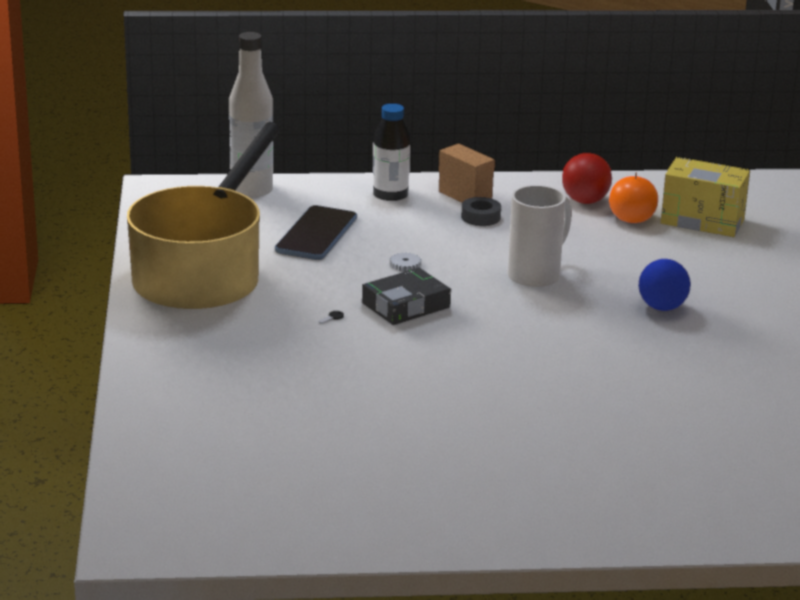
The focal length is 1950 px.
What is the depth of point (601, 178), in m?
2.74
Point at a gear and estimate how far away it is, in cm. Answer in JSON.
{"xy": [405, 261], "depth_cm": 259.0}
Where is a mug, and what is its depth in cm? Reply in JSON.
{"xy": [537, 234], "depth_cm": 251.6}
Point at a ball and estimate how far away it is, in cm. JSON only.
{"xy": [664, 284], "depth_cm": 246.0}
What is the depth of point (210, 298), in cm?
247.3
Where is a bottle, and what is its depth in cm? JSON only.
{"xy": [251, 116], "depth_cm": 271.5}
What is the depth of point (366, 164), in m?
3.19
